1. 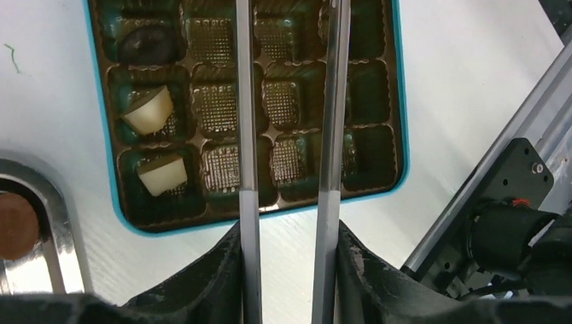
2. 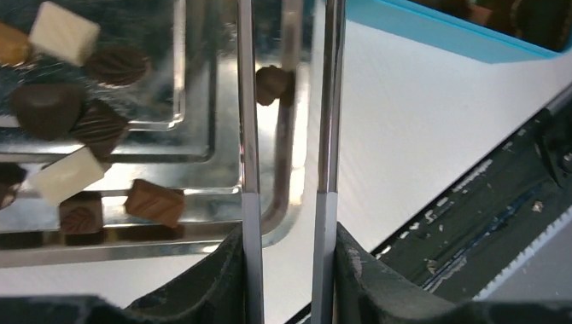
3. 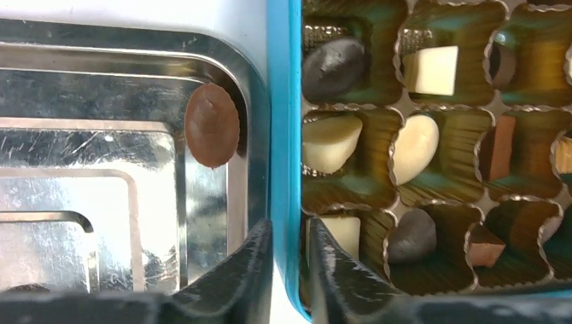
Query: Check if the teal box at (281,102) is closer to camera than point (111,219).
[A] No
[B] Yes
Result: B
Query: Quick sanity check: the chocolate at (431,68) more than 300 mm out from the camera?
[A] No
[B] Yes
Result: A
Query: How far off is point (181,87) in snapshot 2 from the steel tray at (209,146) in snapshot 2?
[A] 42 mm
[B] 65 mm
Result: A
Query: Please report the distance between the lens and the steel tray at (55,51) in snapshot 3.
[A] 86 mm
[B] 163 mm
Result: B
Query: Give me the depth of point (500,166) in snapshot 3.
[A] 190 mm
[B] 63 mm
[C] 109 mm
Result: A
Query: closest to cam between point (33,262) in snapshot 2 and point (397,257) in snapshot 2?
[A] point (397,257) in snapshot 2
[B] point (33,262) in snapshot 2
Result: B
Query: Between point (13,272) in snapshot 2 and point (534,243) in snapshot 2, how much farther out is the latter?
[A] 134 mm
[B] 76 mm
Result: A
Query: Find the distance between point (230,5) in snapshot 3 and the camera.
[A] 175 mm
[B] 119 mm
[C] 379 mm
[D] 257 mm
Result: A
